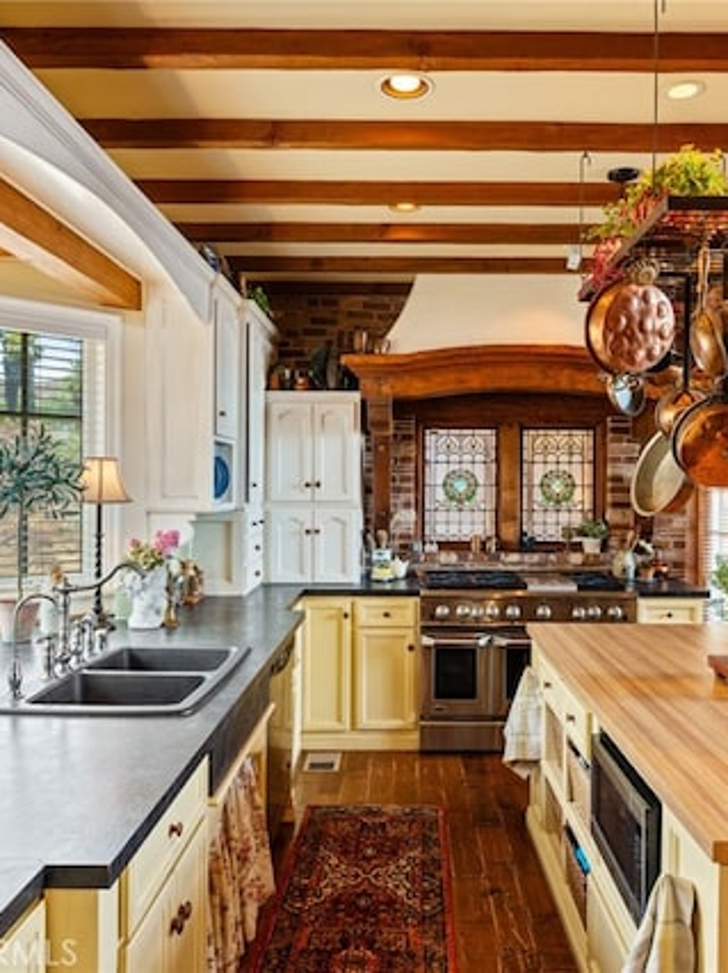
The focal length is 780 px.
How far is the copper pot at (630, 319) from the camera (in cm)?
226.2
